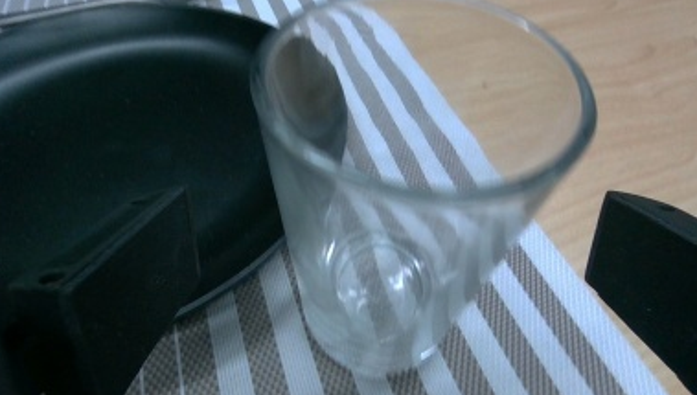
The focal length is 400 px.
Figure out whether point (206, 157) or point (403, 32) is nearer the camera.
point (403, 32)
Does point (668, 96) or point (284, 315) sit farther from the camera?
point (668, 96)
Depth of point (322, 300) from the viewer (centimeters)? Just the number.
10.5
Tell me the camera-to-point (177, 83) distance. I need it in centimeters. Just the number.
22.8
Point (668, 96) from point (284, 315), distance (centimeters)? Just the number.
27.2
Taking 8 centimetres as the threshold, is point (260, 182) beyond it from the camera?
yes
